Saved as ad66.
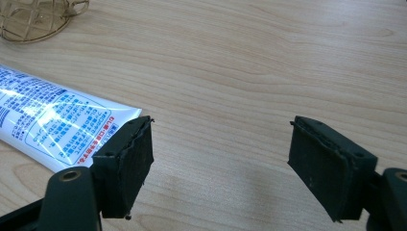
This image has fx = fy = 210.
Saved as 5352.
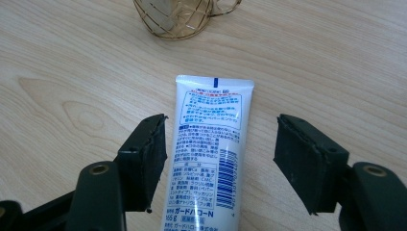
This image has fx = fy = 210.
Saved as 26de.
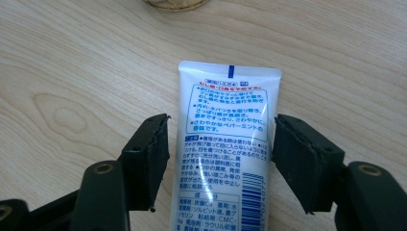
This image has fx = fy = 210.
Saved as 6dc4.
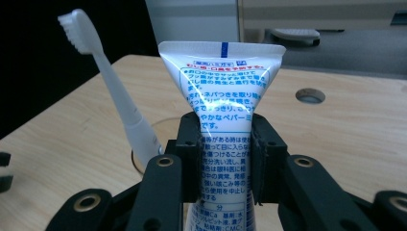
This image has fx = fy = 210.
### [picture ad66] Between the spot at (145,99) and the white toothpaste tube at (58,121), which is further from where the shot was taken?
The spot at (145,99)

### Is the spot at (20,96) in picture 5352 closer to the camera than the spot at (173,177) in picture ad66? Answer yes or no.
No

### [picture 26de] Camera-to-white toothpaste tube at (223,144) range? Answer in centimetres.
Approx. 9.7 cm

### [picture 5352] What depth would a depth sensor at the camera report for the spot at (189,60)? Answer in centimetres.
Approx. 18.7 cm

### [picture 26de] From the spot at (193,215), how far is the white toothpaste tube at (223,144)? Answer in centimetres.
Approx. 3.3 cm

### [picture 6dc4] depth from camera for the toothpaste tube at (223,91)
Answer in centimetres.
Approx. 9.3 cm

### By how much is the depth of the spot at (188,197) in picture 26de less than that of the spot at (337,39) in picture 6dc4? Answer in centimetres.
156.5 cm

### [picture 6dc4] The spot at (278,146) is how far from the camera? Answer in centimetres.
Approx. 7.3 cm

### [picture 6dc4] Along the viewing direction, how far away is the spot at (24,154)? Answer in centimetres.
Approx. 38.6 cm

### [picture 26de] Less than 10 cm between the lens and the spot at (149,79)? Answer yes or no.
No

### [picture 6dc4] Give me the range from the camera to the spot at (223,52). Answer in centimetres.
Approx. 11.3 cm

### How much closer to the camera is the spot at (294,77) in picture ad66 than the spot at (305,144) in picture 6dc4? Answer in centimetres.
12.9 cm

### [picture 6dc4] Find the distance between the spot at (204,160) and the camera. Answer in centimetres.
Approx. 8.6 cm

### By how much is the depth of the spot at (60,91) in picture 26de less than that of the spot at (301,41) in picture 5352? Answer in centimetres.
5.1 cm

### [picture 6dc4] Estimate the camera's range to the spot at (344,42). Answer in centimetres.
Approx. 159.9 cm

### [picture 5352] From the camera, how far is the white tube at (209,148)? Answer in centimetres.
Approx. 12.4 cm

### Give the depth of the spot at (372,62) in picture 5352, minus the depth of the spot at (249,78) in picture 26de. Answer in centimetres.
5.2 cm

